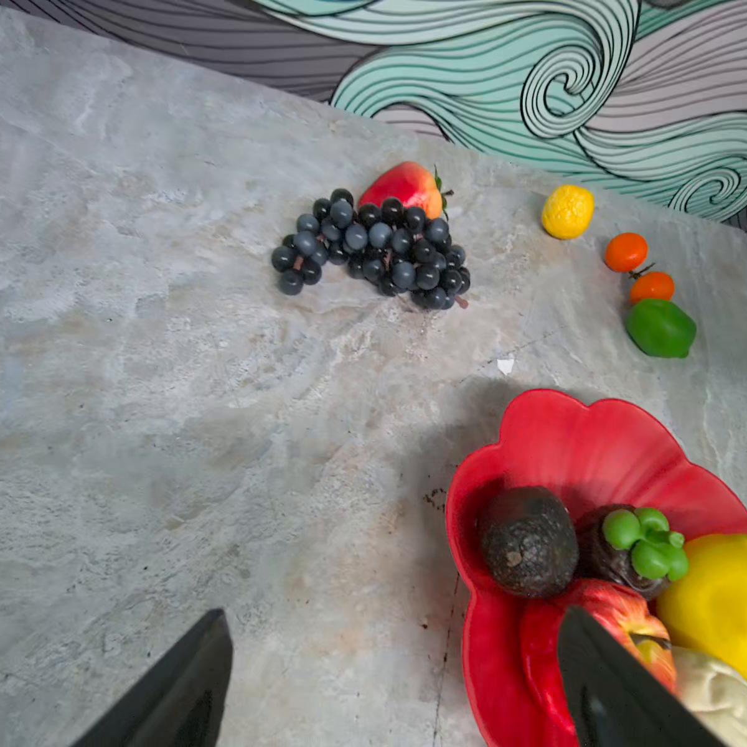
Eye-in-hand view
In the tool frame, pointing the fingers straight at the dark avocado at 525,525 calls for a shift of 7.2 cm to the right and 7.4 cm down.
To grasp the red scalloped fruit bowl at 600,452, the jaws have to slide right.
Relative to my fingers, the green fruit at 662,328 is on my right.
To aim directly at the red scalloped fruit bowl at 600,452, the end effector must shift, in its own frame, down.
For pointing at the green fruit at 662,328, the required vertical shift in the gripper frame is down.
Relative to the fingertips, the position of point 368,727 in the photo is lower.
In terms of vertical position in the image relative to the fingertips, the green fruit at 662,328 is further up.
